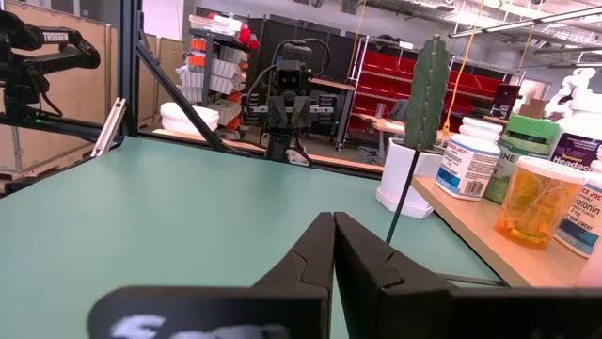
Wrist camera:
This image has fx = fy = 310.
### How long does the bottle seen at column 471, row 155 measure from end to end, in inches? No need to be exact. Format: JSON
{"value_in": 3}

### Which one is more in the foreground, the shelf board seen at column 530, row 267 or the bottle seen at column 471, row 155? Format: JSON
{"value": "shelf board"}

